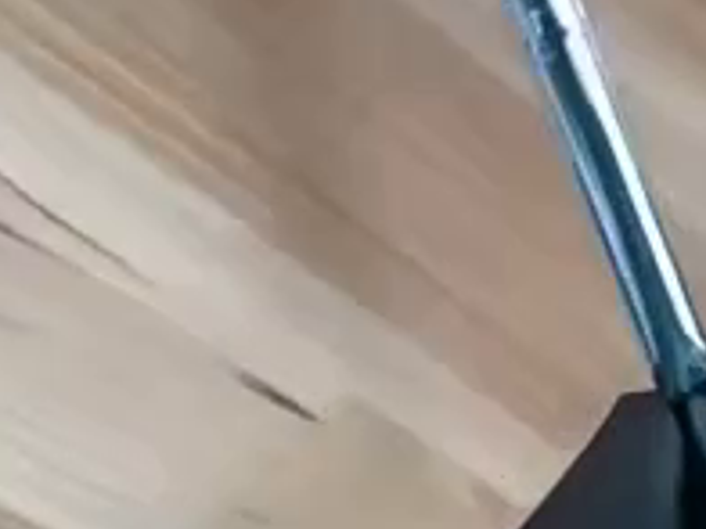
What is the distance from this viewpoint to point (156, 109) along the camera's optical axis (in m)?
0.13

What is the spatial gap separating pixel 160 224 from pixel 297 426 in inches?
1.23

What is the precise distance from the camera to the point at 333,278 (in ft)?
0.45

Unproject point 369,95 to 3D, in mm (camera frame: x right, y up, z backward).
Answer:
(2, 18, -124)

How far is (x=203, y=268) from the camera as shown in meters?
0.14

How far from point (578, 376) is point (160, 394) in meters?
0.05

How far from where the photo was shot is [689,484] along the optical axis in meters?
0.08

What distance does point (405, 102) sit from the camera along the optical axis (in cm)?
12.4

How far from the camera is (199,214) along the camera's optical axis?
0.439 ft

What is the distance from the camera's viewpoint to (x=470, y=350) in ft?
0.46

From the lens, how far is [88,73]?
0.13 metres

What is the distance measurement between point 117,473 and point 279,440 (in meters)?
0.02

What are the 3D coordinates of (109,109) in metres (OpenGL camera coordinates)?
(-0.024, 0.016, -0.128)

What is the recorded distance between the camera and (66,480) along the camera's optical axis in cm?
15.7

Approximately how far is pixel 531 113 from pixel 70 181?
0.05m

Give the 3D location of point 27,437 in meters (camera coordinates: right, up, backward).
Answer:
(-0.039, -0.021, -0.154)
